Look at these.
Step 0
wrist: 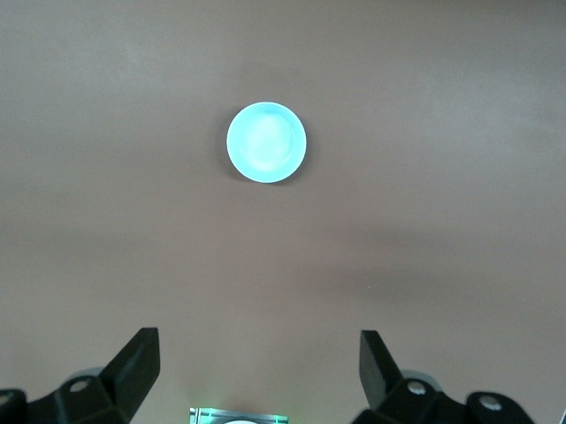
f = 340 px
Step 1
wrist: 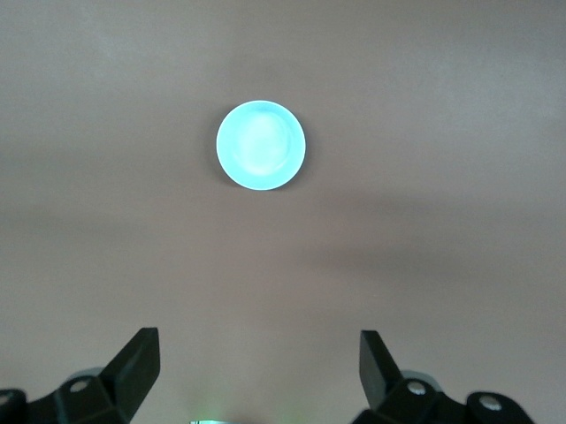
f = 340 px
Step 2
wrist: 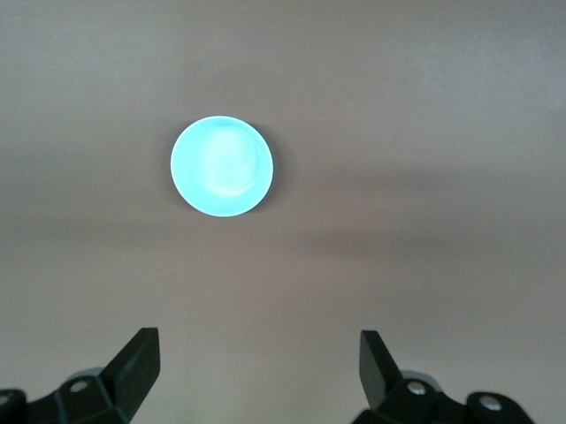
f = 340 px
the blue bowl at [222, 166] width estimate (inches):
5
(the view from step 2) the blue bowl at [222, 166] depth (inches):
17
